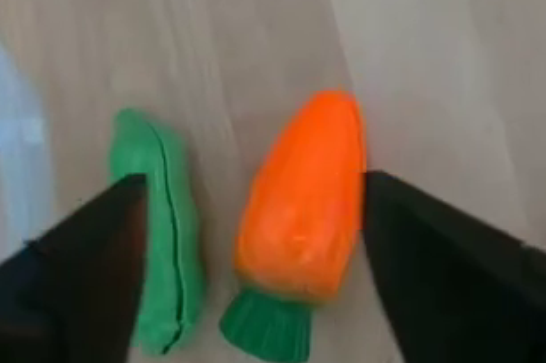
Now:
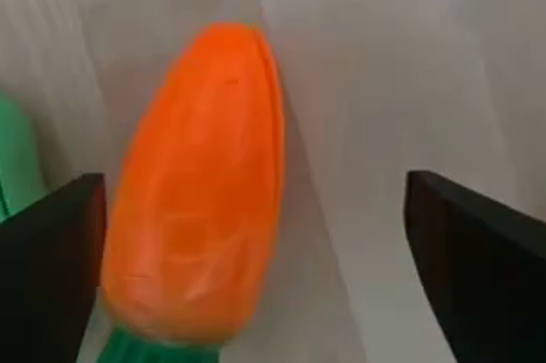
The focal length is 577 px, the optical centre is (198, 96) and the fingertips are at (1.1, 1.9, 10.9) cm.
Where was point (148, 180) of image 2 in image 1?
[272, 192]
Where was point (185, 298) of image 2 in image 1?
[299, 265]
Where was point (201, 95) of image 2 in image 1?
[312, 138]
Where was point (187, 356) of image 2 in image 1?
[296, 312]
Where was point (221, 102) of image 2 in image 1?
[325, 140]
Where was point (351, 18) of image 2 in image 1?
[414, 95]
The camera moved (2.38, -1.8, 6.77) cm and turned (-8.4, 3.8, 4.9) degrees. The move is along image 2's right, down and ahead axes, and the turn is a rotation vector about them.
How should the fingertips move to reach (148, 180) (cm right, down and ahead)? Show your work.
Same point in image 1: (272, 192)
Lens distortion: small
Without the rotation = (272, 192) rotated by (8.4, -3.8, -4.9) degrees = (237, 101)
Disparity in x = 237 - 148 = 89 px
Pixels from centre = 237 - 198 = 39 px
Depth = (focal length · move right - pixels from centre · move ahead) / disparity = (577 · 2.38 - 39 · 6.77) / 89 = (1373.26 - 264.03) / 89 = 1109.23 / 89 = 12.5 cm
Right of the camera = (x - centre x) · depth / focal length = (148 - 198) · 12.5 / 577 = -1.1 cm
Down from the camera = (y - centre y) · depth / focal length = (180 - 96) · 12.5 / 577 = 1.8 cm
From the fingertips = (right, down, depth) - fingertips = (-1.1, 1.8, 12.5) - (1.1, 1.9, 10.9) = (-2.2, -0.1, 1.6) cm
Between the fingers? maybe
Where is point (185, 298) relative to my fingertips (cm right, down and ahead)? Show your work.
Same point in image 1: (299, 265)
Lens distortion: small
Without the rotation = (299, 265) rotated by (8.4, -3.8, -4.9) degrees = (267, 168)
Disparity in y = 168 - 298 = -130 px
Pixels from centre = 168 - 96 = 72 px
Depth = (focal length · move down - pixels from centre · move ahead) / disparity = (577 · (-1.8) - 72 · 6.77) / (-130) = (-1038.6 - 487.44) / (-130) = -1526.04 / (-130) = 11.7 cm
Right of the camera = (x - centre x) · depth / focal length = (185 - 198) · 11.7 / 577 = -0.3 cm
Down from the camera = (y - centre y) · depth / focal length = (298 - 96) · 11.7 / 577 = 4.1 cm
From the fingertips = (right, down, depth) - fingertips = (-0.3, 4.1, 11.7) - (1.1, 1.9, 10.9) = (-1.4, 2.2, 0.8) cm
Between the fingers? no
